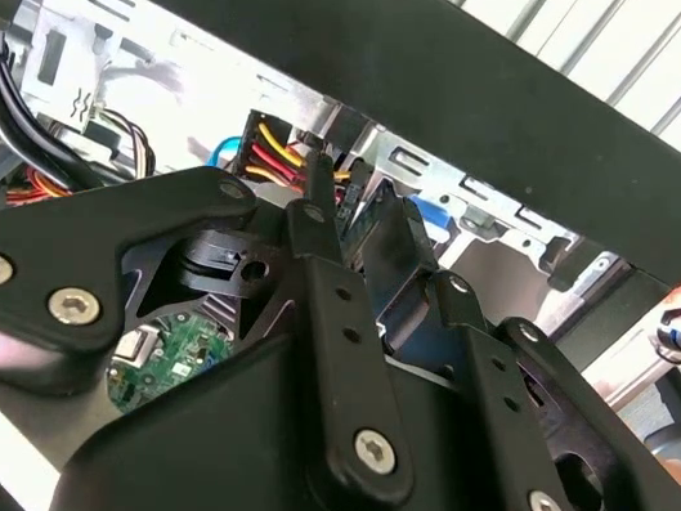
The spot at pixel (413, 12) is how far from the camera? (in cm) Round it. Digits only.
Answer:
12
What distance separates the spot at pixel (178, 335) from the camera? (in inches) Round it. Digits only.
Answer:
15
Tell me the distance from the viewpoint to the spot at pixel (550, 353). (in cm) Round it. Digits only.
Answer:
12
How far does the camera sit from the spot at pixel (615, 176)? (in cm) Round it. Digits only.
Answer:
15
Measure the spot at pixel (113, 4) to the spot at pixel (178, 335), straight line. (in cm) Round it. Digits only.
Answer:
30
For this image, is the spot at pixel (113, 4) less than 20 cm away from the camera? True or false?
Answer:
True
